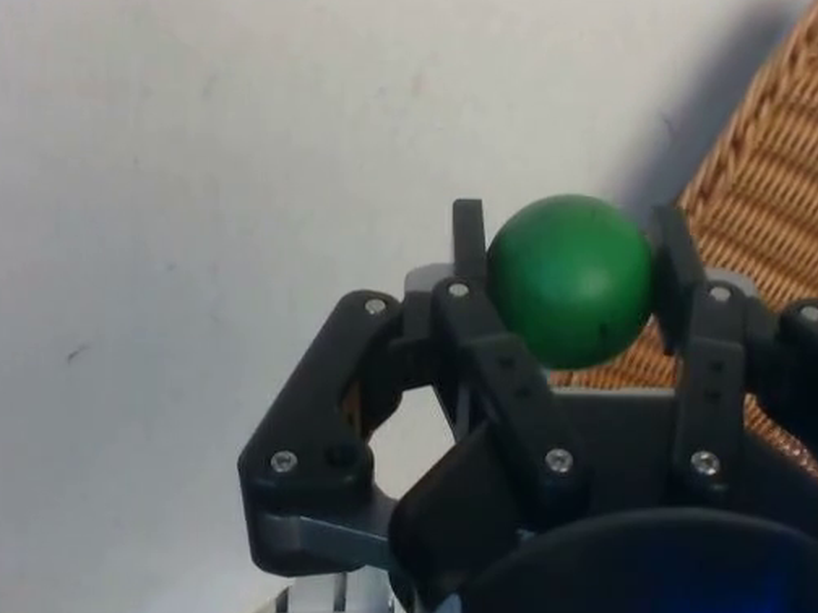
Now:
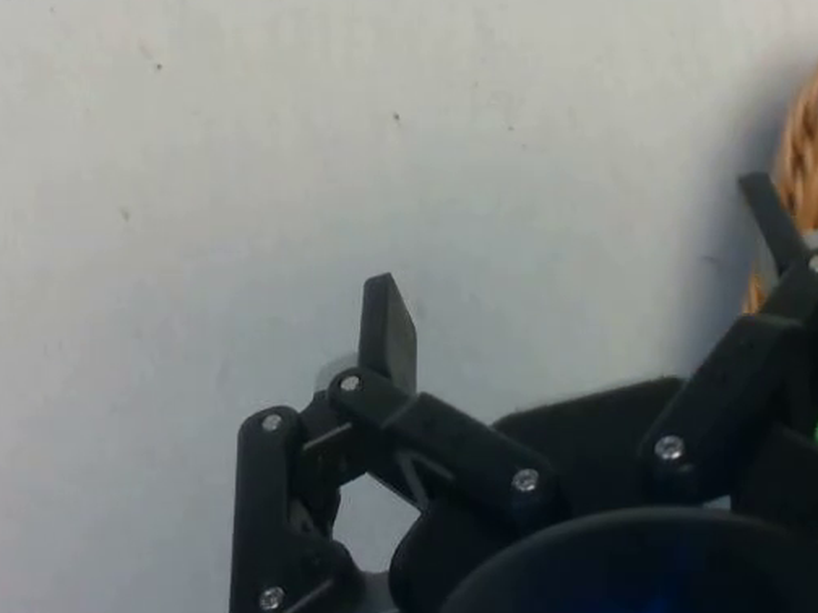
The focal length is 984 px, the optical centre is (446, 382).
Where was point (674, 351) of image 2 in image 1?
[610, 190]
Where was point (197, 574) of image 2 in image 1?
[108, 277]
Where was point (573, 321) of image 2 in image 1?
[543, 140]
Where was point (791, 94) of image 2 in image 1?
[782, 3]
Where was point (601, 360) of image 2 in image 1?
[551, 181]
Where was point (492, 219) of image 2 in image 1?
[514, 23]
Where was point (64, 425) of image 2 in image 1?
[23, 87]
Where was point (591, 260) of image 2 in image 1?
[579, 89]
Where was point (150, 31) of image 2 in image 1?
out of view
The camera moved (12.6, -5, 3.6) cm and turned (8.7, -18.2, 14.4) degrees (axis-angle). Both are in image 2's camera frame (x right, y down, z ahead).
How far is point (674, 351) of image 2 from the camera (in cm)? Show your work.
Same point in image 1: (610, 190)
Lens distortion: small
Corrected for the turn = (610, 190) rotated by (-8.7, 18.2, -14.4) degrees = (910, 251)
Shift in x = 910 - 674 = 236 px
Pixels from centre = 910 - 446 = 464 px
Depth = (focal length * move right - pixels from centre * move ahead) / shift = (984 * 12.6 - 464 * 3.6) / 236 = (12398.4 - 1670.4) / 236 = 10728 / 236 = 45.5 cm
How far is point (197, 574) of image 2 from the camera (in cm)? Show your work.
Same point in image 1: (108, 277)
Lens distortion: small
Corrected for the turn = (108, 277) rotated by (-8.7, 18.2, -14.4) degrees = (434, 473)
Shift in x = 434 - 197 = 237 px
Pixels from centre = 434 - 446 = -12 px
Depth = (focal length * move right - pixels from centre * move ahead) / shift = (984 * 12.6 - (-12) * 3.6) / 237 = (12398.4 - (-43.2)) / 237 = 12441.6 / 237 = 52.5 cm
